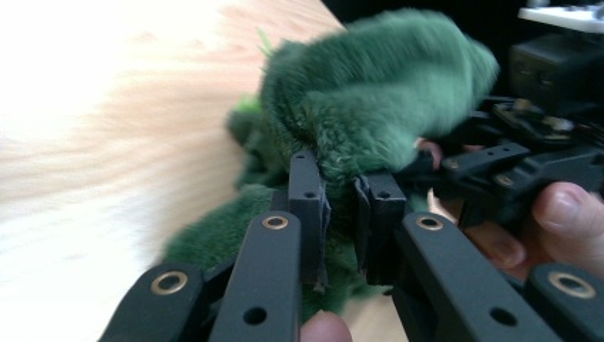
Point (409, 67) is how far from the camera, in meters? 0.128 m
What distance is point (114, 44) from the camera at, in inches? 7.7 in
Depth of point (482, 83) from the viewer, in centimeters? 12.8 cm
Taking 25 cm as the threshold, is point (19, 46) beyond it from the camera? Nope
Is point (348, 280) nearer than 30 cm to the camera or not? Yep
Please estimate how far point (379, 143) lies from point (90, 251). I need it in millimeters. 117 mm
